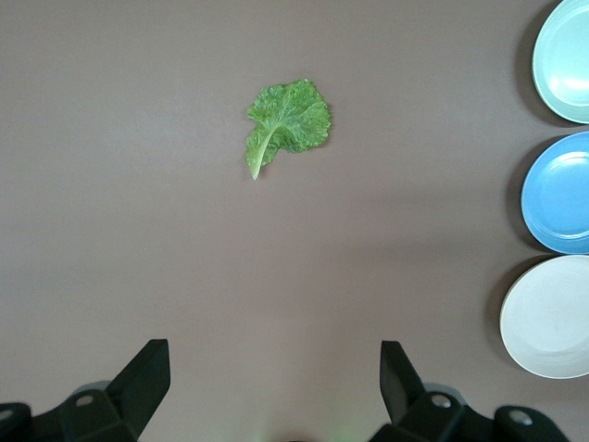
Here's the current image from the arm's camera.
I need to know if the surface at (119, 246) is closer than 0.5 m to the camera. Return a boolean.
Answer:
False
How far is the surface at (58, 131) from where the picture was taken? Roughly is fine. Reply in plain English.
Answer:
That's 0.60 m.
How much is the distance from the surface at (58, 131) to the surface at (142, 394)? Roughly is fine. Reply in plain English.
Answer:
That's roughly 0.62 m.
distance from the surface at (119, 246) to the surface at (515, 106)? Roughly is fine. Reply in plain English.
Answer:
I'd say 0.70 m.
Please tell me the depth of the surface at (142, 394) as seen from the camera. Roughly is fine. Reply in plain English.
Answer:
Around 0.12 m.
Identify whichever of the surface at (463, 167) and the surface at (211, 402) lies farther from the camera. Reply in plain English.
Answer:
The surface at (211, 402).
